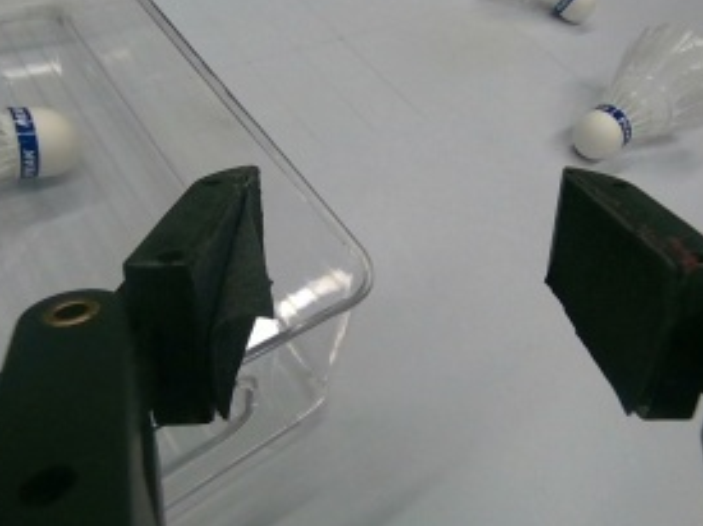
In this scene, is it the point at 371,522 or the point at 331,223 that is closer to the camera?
the point at 331,223

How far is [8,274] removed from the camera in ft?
0.65

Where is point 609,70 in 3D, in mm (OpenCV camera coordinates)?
(169, -126, 349)

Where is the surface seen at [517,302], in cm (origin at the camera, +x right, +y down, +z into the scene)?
(7.0, 1.6, 22.9)

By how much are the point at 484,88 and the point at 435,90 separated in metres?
0.03

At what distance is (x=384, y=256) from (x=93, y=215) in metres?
0.12

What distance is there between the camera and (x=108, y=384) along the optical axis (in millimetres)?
64

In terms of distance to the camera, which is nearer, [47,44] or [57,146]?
[57,146]

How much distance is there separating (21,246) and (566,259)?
190 millimetres

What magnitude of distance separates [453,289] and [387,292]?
0.03m

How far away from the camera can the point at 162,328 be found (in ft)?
0.26

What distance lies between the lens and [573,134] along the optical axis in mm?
288

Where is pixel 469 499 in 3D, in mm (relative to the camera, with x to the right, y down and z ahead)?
(39, 77, 181)

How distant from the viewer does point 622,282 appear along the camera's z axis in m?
0.09

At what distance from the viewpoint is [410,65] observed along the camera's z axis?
1.032 feet

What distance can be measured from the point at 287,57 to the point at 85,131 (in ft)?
0.37

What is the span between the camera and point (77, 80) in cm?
26.1

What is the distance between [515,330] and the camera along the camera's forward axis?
22.1 cm

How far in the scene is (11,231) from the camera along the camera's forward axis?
209 mm

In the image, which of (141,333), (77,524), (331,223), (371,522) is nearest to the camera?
(77,524)

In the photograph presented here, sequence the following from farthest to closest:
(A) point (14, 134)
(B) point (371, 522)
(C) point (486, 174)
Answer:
1. (C) point (486, 174)
2. (A) point (14, 134)
3. (B) point (371, 522)

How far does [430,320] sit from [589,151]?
139mm

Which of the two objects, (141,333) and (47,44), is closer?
(141,333)
